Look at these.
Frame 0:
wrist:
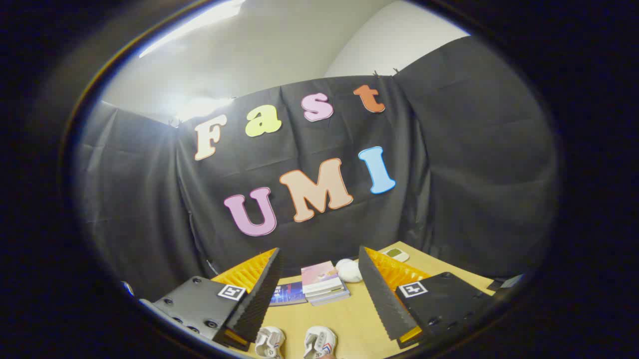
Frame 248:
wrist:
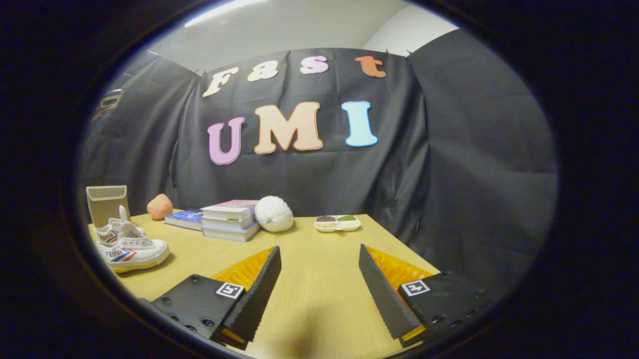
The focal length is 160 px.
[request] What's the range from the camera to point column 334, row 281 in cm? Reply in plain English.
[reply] Maybe 24.2 cm.
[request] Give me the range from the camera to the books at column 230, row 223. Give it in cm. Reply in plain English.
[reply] Its depth is about 42.3 cm.
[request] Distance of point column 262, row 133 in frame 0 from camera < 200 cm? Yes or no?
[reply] Yes.
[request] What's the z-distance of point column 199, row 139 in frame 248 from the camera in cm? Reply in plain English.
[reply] About 79.1 cm from the camera.
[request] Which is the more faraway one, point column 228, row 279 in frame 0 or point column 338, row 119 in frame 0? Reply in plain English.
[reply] Point column 338, row 119 in frame 0 is more distant.
